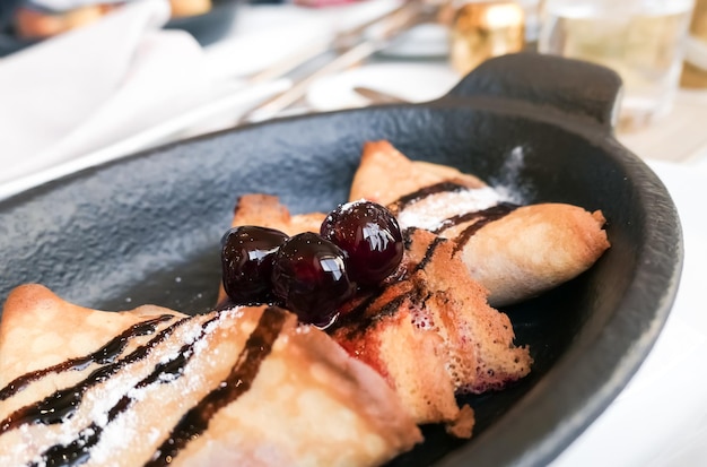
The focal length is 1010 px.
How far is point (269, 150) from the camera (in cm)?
39.7
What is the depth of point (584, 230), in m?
0.307
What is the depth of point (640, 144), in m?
0.469
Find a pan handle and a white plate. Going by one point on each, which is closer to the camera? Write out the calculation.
Pan handle: at (547, 84), depth ~ 37.9 cm
White plate: at (382, 81), depth ~ 56.2 cm
Comparison: 37.9 < 56.2
Answer: pan handle
